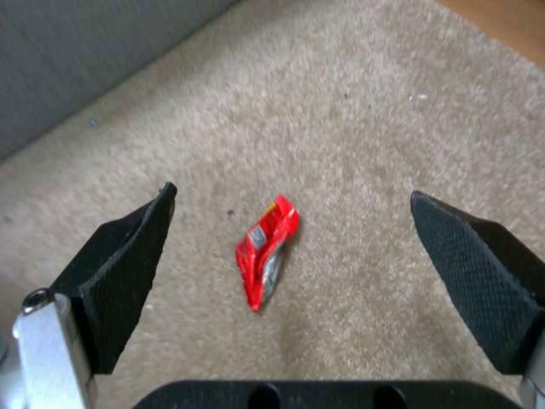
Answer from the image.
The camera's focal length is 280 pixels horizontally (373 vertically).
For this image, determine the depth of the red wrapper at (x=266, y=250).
Approximately 23.3 cm.
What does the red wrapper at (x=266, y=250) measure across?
Probably around 3.9 cm.
